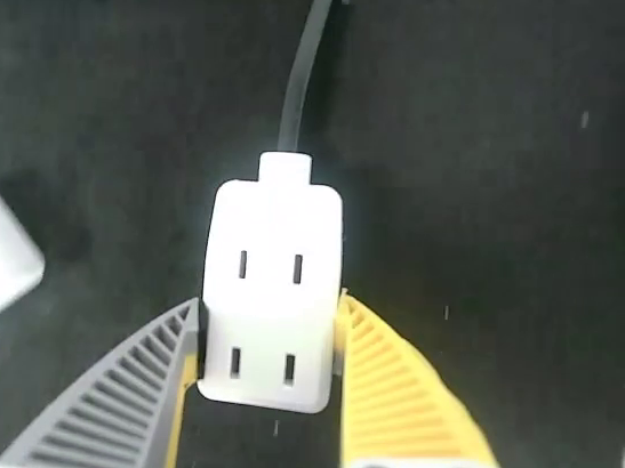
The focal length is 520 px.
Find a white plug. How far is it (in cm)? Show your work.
Pixel: (275, 235)
Edge pixels: (260, 406), (283, 153)
Span in pixels = √((283 - 260)² + (406 - 153)²) = 254 px
Actual span ≈ 5.5 cm
Depth = focal length · actual span / span in pixels = 520 · 5.5 / 254 = 11.3 cm
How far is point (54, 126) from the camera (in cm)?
13.6
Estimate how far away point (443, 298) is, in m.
0.130
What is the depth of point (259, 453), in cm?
13.8
